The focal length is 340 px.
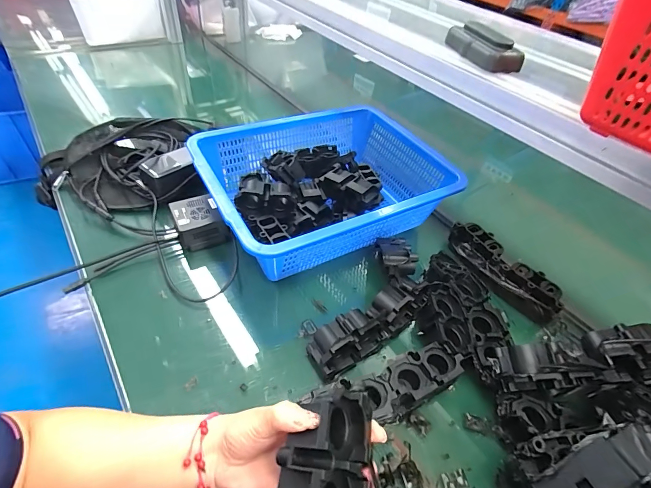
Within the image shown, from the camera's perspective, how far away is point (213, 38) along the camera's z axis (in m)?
1.394

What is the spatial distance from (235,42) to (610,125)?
4.581 ft

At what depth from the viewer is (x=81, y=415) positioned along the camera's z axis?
332mm

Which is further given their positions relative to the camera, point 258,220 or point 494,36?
point 258,220

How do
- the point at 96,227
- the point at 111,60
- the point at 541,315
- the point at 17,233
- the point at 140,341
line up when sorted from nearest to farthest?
the point at 140,341
the point at 541,315
the point at 96,227
the point at 111,60
the point at 17,233

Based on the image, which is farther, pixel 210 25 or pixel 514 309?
pixel 210 25

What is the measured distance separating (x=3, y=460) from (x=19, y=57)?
4.823 ft

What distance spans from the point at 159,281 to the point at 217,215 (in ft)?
0.448

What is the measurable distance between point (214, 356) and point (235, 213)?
0.190 metres

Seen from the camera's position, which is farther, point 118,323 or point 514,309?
point 514,309

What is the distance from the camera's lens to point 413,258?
1.623ft

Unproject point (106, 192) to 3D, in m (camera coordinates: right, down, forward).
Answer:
(-0.416, -0.099, 0.653)

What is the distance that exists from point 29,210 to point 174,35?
1.278m

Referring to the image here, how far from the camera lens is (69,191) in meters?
0.664

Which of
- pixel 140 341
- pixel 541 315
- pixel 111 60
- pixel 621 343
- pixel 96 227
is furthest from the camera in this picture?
pixel 111 60

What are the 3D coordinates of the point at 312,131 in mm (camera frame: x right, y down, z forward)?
(-26, -230, 702)

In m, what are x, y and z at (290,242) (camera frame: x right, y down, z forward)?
(-0.044, -0.002, 0.432)

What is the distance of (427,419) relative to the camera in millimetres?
421

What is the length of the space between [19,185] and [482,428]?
2.488 metres

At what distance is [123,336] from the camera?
46.6cm

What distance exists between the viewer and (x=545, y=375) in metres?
0.379

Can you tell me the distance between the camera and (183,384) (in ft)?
1.381

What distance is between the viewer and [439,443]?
0.404 m
